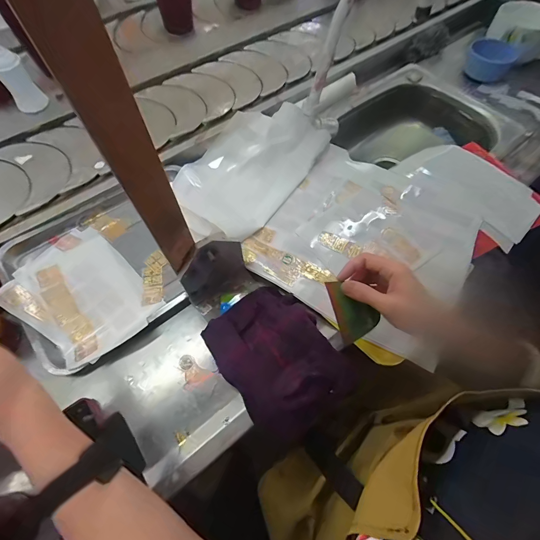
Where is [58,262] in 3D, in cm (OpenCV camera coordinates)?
(-35.3, -1.3, 50.2)

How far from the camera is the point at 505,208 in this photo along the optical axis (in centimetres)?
58.2

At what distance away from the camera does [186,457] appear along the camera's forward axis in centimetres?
38.1

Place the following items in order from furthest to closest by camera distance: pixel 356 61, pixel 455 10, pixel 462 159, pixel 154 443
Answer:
pixel 455 10 → pixel 356 61 → pixel 462 159 → pixel 154 443

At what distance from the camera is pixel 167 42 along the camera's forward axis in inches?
30.43

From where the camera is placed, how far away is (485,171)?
0.632m

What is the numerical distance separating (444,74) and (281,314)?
835 millimetres

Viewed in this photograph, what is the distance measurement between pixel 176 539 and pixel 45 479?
12.6cm

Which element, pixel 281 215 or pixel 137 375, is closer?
pixel 137 375

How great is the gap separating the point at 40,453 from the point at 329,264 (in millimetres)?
425

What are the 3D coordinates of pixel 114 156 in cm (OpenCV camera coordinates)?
(-12.4, -9.1, 24.0)

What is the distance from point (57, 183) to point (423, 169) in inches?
28.61

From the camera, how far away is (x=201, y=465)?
37.5 cm

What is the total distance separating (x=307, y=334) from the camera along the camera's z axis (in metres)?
0.419

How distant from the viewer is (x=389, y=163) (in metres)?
0.774

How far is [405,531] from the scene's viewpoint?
202 millimetres

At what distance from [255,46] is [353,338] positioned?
0.780 meters

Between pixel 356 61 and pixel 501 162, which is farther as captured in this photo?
pixel 356 61

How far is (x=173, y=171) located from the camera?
0.586 meters

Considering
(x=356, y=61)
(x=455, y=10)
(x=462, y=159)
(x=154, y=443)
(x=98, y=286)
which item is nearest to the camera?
(x=154, y=443)

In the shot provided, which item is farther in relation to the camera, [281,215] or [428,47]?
[428,47]

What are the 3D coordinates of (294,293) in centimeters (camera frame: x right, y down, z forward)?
(3.8, 3.7, 47.8)

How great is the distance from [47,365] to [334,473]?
0.424m
